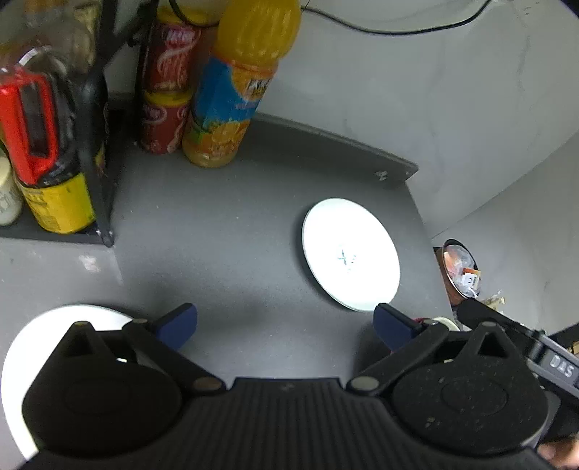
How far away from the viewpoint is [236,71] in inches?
8.99

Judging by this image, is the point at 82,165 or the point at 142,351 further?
the point at 82,165

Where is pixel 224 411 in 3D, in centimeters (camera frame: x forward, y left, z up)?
(4.9, 1.3, -3.7)

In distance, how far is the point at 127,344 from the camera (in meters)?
0.082

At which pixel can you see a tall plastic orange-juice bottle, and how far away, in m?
(235, 83), 0.240 m

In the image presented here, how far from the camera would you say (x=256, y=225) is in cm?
35.3

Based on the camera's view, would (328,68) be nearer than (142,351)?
No

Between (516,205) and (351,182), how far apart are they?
2.507 feet

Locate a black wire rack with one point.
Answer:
[88, 135]

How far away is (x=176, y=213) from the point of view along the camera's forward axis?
310 mm

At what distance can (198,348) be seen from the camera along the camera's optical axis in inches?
9.99

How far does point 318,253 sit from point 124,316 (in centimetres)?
25.3

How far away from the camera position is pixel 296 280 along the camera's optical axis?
34.3cm

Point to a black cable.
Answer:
(393, 33)

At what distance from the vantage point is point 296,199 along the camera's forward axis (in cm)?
40.6

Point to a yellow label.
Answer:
[54,195]

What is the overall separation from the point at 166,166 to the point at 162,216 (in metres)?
0.078

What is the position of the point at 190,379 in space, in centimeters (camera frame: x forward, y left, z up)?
(6.2, 2.5, -3.6)

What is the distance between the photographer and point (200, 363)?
0.813 ft

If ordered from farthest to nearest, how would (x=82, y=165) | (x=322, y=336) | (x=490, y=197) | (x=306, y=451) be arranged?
(x=490, y=197)
(x=322, y=336)
(x=82, y=165)
(x=306, y=451)

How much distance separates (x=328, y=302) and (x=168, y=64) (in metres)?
0.349
